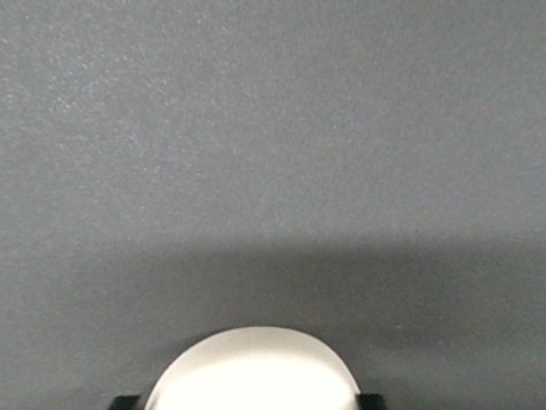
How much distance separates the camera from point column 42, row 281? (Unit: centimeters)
18 cm from the camera.
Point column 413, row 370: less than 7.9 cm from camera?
no
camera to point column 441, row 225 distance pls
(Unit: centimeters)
Its depth is about 18 cm.
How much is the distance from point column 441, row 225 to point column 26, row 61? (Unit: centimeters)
13 cm or so.
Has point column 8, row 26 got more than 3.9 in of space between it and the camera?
yes
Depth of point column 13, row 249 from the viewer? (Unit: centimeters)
That's 17 cm.
